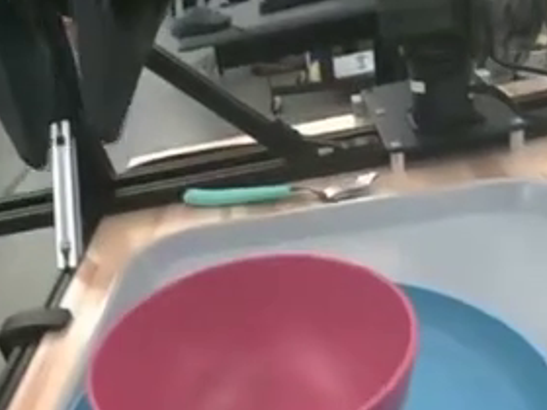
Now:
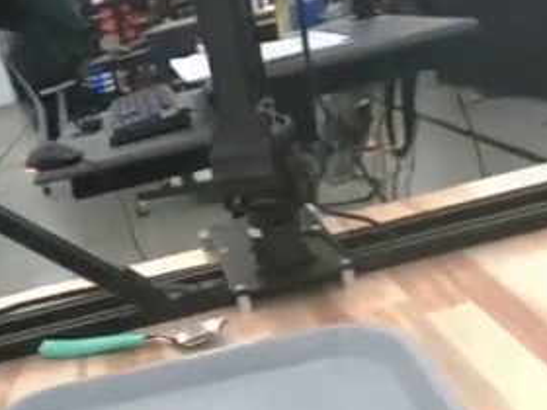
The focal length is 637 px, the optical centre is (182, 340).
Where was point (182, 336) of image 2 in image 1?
[329, 191]
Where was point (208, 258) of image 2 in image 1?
[359, 122]
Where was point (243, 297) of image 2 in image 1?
[397, 154]
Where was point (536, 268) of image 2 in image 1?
out of view
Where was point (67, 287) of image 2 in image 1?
[213, 145]
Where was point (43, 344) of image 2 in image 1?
[188, 193]
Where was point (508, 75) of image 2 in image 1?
out of view
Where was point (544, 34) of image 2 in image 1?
out of view
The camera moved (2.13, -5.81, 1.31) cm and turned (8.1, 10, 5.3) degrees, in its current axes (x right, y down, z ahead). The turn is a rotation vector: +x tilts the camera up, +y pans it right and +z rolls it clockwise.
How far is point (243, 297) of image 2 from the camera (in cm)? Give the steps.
Match in image 1: (397, 154)
Lens distortion: small
Corrected for the turn = (397, 154) rotated by (-8.1, -10, -5.3) degrees = (262, 241)
Shift in y = 241 - 297 = -56 px
Pixels from centre = 241 - 340 = -99 px
Depth = (focal length * move down - pixels from centre * move ahead) / shift = (637 * (-5.81) - (-99) * 1.31) / (-56) = (-3700.97 - (-129.69)) / (-56) = -3571.28 / (-56) = 63.8 cm
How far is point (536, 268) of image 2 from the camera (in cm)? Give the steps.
Match in image 1: out of view, so can't triangulate
Depth ~ 58.3 cm
